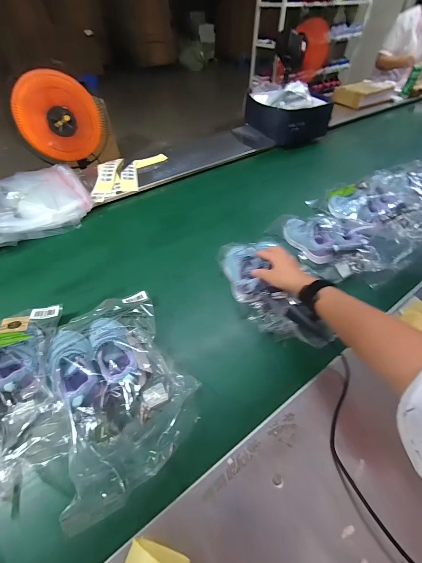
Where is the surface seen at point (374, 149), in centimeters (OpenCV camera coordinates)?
(102.0, -82.3, 154.1)

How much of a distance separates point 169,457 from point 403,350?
1.138 ft

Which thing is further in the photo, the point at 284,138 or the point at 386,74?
the point at 386,74

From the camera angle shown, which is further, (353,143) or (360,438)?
(353,143)

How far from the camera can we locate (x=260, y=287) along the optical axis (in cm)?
50.9

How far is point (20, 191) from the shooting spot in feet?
2.532

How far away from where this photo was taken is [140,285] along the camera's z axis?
608mm

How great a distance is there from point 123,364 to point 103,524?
0.660ft

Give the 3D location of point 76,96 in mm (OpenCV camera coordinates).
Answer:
(-475, -656, 873)

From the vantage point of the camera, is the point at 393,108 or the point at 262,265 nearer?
the point at 262,265

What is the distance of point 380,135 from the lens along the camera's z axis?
1.478 metres

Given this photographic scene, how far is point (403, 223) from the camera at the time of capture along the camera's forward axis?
66.5 centimetres

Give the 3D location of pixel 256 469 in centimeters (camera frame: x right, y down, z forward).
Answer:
(6.4, 26.7, 35.1)

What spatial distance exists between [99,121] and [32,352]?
936 mm

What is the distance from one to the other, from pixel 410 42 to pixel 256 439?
240.9 centimetres

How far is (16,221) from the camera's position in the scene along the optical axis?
0.685m

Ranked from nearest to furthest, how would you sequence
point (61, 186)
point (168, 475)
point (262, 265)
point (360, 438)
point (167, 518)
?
point (167, 518)
point (168, 475)
point (360, 438)
point (262, 265)
point (61, 186)

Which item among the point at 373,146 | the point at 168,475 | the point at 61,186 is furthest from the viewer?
the point at 373,146

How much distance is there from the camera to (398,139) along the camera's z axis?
1469mm

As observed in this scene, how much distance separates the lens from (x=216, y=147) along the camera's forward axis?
1.068 m

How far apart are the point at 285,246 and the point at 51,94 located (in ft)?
3.044

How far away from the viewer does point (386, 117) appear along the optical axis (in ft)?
4.643

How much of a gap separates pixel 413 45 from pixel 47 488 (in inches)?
103.43
